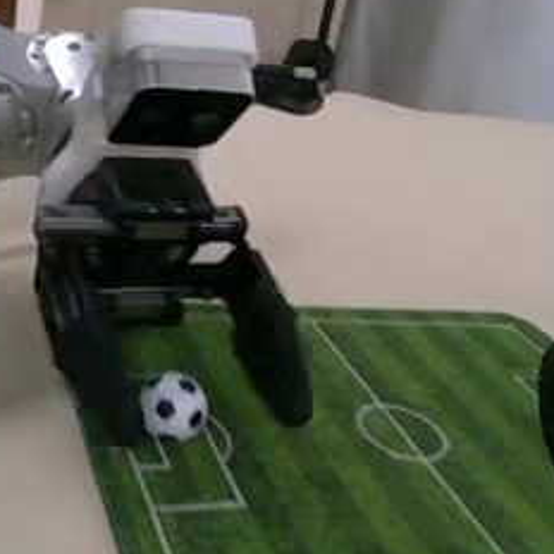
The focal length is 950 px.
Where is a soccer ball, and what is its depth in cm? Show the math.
Position in the image: (175, 404)
Endpoints: (174, 373), (174, 440)
Apparent size = 440 − 373 = 67 px
Physical size ≈ 2.2 cm
Distance from the camera = focal length × physical size ÷ apparent size = 950 × 2.2 ÷ 67 = 31.2 cm
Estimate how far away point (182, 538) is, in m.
0.269
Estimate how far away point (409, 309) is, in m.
0.442
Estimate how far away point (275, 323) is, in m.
0.343
